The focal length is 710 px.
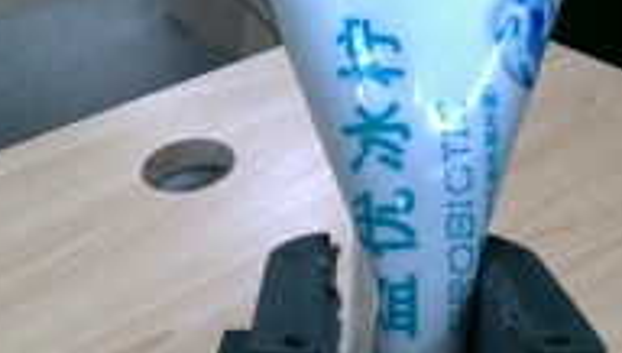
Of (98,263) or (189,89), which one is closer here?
(98,263)

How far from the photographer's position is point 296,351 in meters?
0.075

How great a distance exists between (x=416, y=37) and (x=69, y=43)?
2.003 meters

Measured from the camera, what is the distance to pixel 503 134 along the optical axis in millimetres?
86

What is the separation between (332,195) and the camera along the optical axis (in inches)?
13.68

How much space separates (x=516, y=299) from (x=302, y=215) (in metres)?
0.254

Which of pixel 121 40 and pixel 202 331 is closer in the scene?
pixel 202 331

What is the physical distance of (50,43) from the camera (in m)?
1.954

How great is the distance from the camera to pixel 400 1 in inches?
3.31

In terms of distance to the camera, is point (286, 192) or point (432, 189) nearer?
point (432, 189)

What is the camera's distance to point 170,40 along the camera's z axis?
1919mm

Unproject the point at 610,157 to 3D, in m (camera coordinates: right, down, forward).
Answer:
(0.151, -0.009, 0.355)

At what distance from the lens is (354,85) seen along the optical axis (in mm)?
84

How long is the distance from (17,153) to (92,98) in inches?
52.87

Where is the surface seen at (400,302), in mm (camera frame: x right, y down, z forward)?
(11, 16, 88)

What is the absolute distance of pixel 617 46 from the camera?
53.77 inches

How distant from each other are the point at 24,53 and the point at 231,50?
567 millimetres

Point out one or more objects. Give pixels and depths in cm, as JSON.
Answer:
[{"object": "white tube", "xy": [422, 59], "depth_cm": 8.4}]
